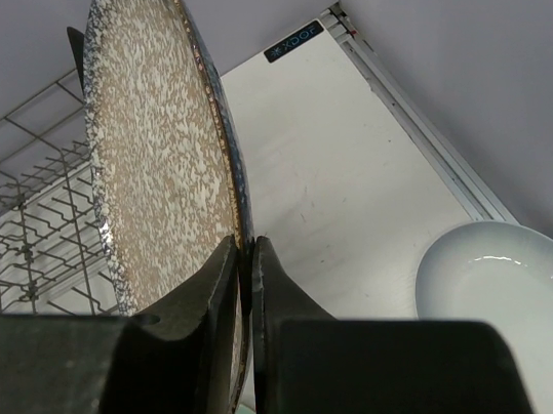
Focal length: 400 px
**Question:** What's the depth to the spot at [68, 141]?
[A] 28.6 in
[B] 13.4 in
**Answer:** [A]

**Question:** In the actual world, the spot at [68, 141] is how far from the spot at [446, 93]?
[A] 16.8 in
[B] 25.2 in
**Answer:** [B]

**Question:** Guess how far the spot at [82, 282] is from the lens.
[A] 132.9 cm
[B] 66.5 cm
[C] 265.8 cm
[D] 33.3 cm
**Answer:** [B]

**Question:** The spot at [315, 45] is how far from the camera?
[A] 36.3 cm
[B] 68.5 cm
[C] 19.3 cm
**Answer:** [B]

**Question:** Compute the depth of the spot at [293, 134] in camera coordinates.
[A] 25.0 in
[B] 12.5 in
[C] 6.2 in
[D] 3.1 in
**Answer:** [A]

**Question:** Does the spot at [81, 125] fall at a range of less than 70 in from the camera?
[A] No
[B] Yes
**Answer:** [B]

